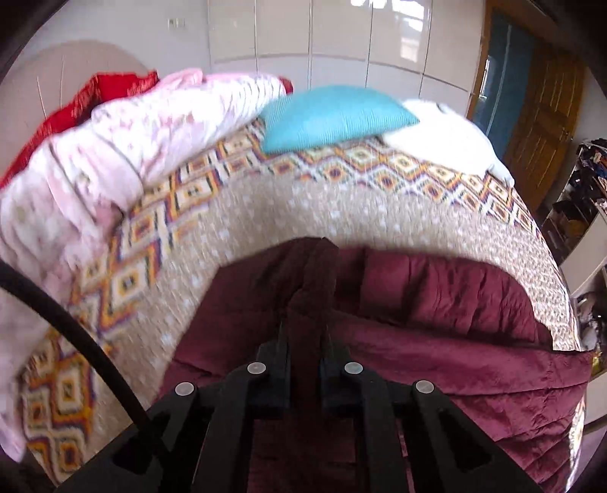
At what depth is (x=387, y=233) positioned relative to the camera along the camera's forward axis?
379 mm

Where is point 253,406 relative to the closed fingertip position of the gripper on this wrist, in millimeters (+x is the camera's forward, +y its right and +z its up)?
(-65, -15, -9)

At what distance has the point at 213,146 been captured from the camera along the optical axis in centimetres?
61.3

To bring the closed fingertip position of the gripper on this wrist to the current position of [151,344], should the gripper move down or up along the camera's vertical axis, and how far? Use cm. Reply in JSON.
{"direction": "down", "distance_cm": 6.6}

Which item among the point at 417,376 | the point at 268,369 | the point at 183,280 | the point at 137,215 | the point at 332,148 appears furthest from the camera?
the point at 332,148

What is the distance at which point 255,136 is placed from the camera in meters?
0.645

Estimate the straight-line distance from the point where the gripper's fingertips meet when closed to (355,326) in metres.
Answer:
0.080

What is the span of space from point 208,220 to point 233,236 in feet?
0.228

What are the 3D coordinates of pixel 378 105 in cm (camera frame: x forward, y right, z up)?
(52.4, 22.6, 44.5)

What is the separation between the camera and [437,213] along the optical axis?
0.424 m

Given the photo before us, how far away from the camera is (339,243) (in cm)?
35.5

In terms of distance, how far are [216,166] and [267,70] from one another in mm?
1484

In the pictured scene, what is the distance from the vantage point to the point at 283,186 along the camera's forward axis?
0.454m

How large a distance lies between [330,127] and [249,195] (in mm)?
308

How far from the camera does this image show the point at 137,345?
23.9 centimetres

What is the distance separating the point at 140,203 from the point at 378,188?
1.780 ft

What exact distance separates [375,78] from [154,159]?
1.690 m

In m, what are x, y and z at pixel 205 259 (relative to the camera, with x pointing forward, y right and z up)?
(0.335, -0.140, 0.006)

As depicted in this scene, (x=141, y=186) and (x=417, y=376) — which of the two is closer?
(x=417, y=376)

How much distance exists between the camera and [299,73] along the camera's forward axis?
1.338 m

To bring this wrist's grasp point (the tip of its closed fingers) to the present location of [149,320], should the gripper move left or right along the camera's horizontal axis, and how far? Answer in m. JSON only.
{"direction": "left", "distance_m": 0.202}

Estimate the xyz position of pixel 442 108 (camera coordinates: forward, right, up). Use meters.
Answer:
(0.527, 0.467, 0.503)

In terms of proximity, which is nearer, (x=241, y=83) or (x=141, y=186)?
(x=141, y=186)

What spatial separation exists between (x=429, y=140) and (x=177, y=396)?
0.781 m

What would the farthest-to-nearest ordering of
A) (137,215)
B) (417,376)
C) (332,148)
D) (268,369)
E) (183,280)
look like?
(332,148), (137,215), (183,280), (417,376), (268,369)

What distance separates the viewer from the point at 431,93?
1254 mm

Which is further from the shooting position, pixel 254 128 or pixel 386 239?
pixel 254 128
